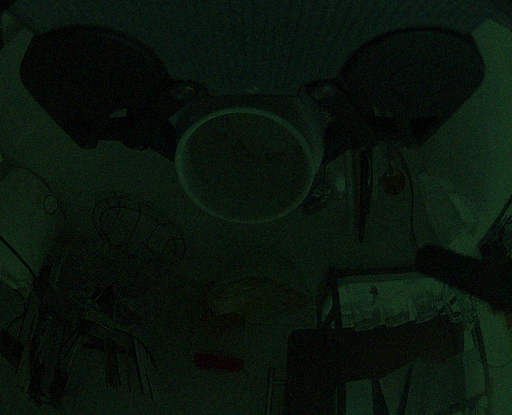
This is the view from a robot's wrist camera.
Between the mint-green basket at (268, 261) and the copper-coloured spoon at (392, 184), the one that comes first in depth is the copper-coloured spoon.
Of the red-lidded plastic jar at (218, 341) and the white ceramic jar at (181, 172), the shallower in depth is the white ceramic jar.
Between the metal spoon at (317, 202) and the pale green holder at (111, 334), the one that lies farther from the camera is the pale green holder.
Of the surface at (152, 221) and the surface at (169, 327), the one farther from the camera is the surface at (169, 327).
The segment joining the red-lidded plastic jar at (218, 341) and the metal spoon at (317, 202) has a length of 279 millimeters.
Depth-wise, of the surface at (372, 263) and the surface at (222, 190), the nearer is the surface at (222, 190).
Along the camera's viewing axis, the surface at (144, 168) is 258 millimeters out.
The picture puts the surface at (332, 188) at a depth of 257 millimeters.
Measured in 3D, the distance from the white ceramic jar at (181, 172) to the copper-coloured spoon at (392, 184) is 238 millimeters.
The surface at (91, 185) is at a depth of 282 millimeters.
